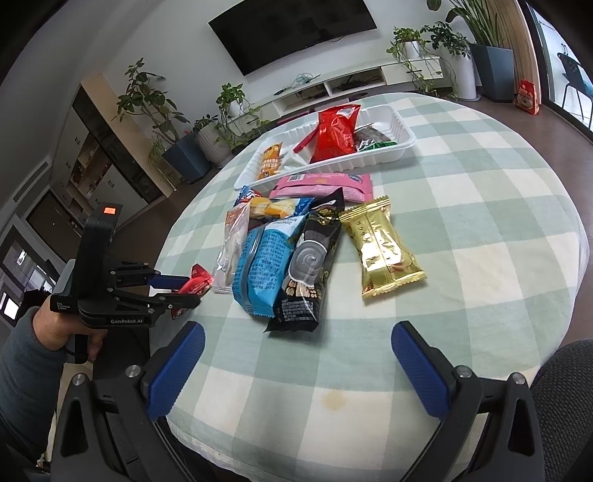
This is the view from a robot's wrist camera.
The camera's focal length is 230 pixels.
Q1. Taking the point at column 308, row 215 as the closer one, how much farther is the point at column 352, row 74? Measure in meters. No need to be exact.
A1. About 1.3 meters.

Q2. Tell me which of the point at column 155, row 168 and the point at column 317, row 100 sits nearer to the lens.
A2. The point at column 317, row 100.

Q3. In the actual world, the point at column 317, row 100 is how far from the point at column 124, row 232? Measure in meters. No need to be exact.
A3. About 3.5 meters.

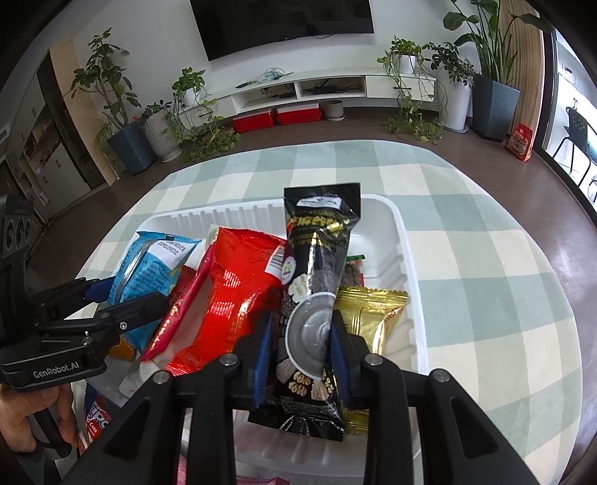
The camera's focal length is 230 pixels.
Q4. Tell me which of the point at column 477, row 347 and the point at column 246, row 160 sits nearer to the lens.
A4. The point at column 477, row 347.

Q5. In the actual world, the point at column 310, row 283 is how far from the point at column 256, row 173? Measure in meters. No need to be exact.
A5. About 0.2 meters.

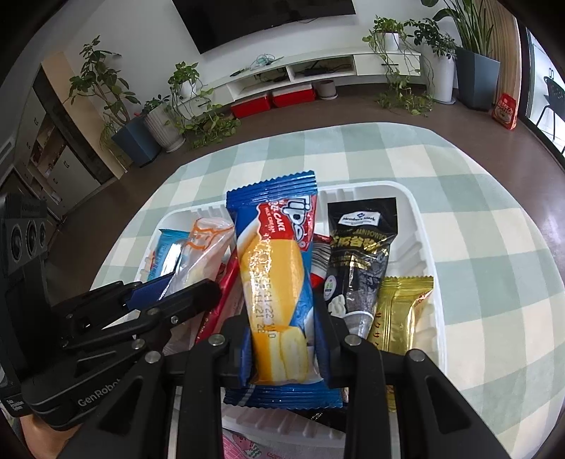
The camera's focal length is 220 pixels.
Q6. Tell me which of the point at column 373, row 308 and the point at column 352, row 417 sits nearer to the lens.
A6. The point at column 352, row 417.

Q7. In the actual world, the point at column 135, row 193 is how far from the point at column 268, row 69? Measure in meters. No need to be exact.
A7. About 1.6 meters.

